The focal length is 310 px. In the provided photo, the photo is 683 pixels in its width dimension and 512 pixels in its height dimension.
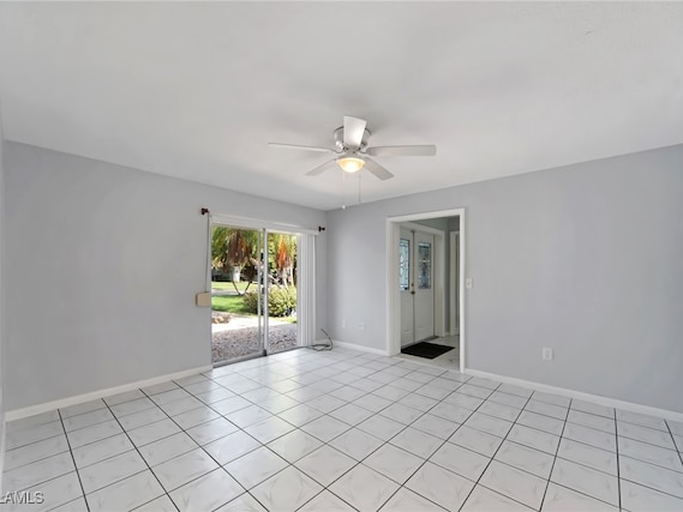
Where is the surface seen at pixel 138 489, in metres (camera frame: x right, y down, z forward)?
(-1.23, 1.42, 1.90)

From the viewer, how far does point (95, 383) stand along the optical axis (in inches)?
124

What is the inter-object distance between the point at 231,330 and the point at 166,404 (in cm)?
273

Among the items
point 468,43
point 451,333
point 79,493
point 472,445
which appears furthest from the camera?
point 451,333

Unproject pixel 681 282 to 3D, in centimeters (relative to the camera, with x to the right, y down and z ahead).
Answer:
(300, 23, 270)

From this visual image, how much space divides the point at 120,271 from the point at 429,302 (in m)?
4.77

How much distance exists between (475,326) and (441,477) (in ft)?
7.25

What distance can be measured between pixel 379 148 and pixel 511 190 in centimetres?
219

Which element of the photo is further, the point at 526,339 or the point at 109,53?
the point at 526,339

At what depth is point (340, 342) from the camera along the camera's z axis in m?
5.36

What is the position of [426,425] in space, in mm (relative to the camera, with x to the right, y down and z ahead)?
(736, 1456, 2654)

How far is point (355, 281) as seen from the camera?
5177 mm

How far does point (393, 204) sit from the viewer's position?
15.5ft

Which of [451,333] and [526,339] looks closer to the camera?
[526,339]

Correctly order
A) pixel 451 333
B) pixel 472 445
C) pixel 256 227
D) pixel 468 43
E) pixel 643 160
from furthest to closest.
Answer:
pixel 451 333, pixel 256 227, pixel 643 160, pixel 472 445, pixel 468 43

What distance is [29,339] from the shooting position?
2.81 metres

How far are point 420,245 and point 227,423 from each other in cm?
415

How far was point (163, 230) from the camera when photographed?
12.1 feet

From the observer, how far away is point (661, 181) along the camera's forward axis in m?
2.79

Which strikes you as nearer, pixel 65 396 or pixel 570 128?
pixel 570 128

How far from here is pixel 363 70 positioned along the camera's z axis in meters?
1.74

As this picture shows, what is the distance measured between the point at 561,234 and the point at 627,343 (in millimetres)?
1183

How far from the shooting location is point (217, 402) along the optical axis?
3.10 m
